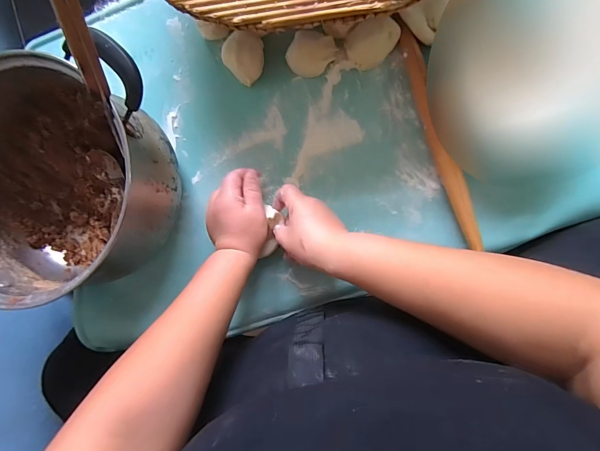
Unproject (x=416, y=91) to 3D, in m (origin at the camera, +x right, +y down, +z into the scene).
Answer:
(0.141, -0.163, 0.419)

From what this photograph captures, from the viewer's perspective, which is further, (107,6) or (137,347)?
(107,6)

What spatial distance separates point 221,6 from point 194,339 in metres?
0.314

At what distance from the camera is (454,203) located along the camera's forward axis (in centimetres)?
41.2

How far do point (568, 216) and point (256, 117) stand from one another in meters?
0.393

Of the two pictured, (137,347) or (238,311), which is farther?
(238,311)

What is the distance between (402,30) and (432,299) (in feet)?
1.059

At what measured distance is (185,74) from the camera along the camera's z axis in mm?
468

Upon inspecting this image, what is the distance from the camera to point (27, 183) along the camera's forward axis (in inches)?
18.16

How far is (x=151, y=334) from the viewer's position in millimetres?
319

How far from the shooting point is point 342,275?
340mm

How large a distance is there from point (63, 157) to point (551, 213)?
24.78 inches

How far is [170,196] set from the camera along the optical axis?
1.366ft

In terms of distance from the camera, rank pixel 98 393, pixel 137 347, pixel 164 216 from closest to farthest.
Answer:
pixel 98 393 < pixel 137 347 < pixel 164 216

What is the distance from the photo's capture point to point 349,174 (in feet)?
1.449

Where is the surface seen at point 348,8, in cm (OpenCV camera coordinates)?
(4.4, -19.8, 31.1)

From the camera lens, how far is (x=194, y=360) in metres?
0.306

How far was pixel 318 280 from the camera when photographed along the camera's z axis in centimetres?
44.8

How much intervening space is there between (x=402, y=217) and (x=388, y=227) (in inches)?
0.85

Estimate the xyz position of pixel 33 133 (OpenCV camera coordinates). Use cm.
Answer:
(-34.3, -11.9, 43.6)

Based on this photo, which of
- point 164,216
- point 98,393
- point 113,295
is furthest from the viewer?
point 113,295

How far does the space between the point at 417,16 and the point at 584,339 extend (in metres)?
0.371
